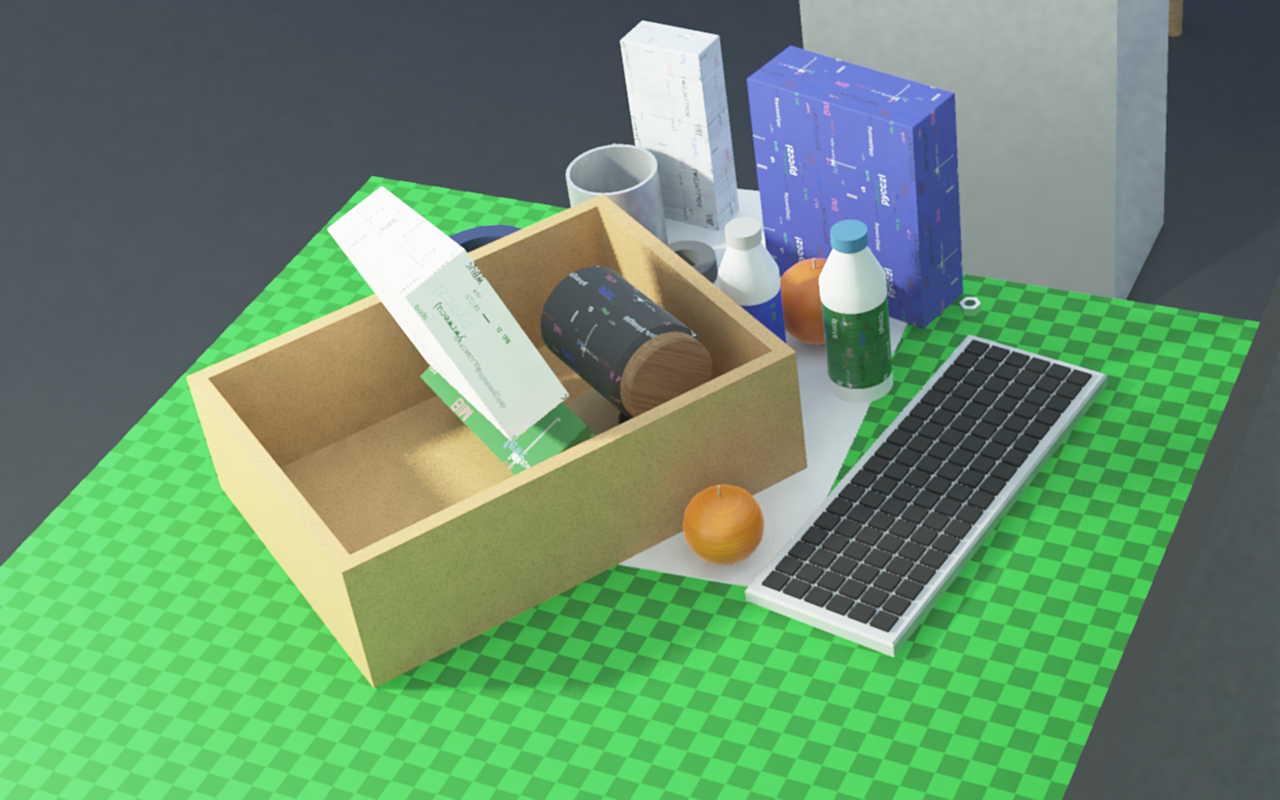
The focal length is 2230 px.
Operator: Distance of the bottle near (855, 317) from the lens? Answer in a sentence.
Robot: The camera depth at the bottle near (855, 317) is 1.83 metres.
Operator: The spot at (256, 571) and the spot at (737, 39): which one is nearer to the camera? Answer in a sentence.
Robot: Checking the spot at (256, 571) against the spot at (737, 39), the one with less depth is the spot at (256, 571).
Operator: What's the distance between the jar near (622, 341) and the bottle near (855, 317)? Answer in a sentence.
Robot: The straight-line distance between the jar near (622, 341) and the bottle near (855, 317) is 0.20 metres.
Operator: Measure how far the spot at (319, 506) and the box near (449, 312) are from each other. Answer in a sentence.
Robot: The direct distance between the spot at (319, 506) and the box near (449, 312) works out to 0.30 metres.
